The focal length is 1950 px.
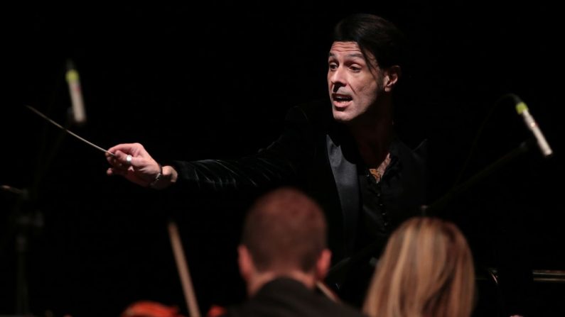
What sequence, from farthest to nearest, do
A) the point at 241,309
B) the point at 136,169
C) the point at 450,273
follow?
1. the point at 136,169
2. the point at 450,273
3. the point at 241,309

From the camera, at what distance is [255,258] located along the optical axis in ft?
14.6

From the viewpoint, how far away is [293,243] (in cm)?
446

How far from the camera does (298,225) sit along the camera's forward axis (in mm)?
4539

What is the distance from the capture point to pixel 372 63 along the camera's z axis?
804 centimetres

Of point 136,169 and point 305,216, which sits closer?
point 305,216

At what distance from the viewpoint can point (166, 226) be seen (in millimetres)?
8984

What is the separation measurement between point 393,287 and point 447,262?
217mm

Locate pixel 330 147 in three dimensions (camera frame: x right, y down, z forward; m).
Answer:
(0.20, -0.05, 8.16)

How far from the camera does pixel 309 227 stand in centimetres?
457

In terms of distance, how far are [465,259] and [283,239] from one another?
3.39ft

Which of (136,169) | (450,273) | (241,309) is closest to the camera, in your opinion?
(241,309)

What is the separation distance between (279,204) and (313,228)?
0.32 ft

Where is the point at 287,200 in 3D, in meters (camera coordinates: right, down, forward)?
(0.01, 0.10, 4.63)

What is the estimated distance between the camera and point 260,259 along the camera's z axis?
14.6 ft

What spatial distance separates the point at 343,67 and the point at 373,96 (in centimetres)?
17

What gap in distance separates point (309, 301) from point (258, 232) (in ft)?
1.18

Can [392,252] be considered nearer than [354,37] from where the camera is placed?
Yes

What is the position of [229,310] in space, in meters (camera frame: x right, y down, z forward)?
(-0.12, 0.33, 4.22)

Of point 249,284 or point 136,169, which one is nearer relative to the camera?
point 249,284

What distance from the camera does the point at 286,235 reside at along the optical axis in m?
4.47

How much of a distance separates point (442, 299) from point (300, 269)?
86 centimetres

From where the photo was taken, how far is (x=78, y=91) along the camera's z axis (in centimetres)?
495
